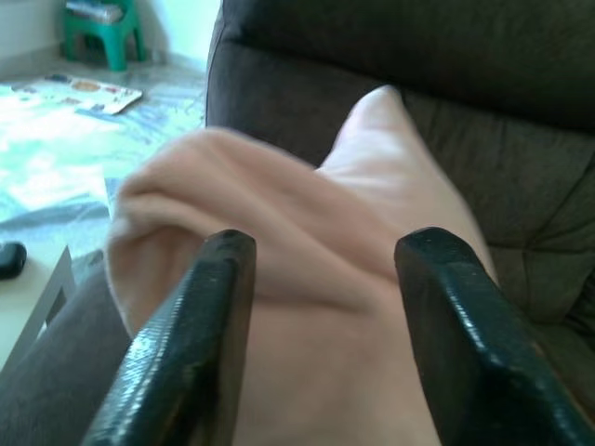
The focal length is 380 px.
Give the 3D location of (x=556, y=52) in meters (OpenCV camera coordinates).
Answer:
(0.343, -0.224, 0.499)

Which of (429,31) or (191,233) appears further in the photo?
(429,31)

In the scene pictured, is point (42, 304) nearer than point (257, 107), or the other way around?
point (257, 107)

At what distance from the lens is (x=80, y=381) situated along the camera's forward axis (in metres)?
0.283

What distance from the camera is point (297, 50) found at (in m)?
0.524

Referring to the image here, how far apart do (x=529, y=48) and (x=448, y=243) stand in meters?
0.544

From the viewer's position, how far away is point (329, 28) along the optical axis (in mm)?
500

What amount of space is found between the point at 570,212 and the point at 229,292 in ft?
2.263

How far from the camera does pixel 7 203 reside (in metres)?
1.252

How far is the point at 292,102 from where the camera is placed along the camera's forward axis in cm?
52.5

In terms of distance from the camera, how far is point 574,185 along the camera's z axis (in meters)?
0.584

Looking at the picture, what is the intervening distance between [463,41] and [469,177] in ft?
0.615

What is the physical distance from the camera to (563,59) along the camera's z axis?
50.3cm

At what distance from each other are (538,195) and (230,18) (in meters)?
0.534

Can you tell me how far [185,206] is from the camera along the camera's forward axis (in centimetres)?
11.9

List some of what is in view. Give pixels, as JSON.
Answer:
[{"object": "pillow", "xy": [315, 280]}]

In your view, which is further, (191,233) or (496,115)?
(496,115)

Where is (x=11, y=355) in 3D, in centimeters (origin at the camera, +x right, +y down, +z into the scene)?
(-40.7, 19.1, 52.7)
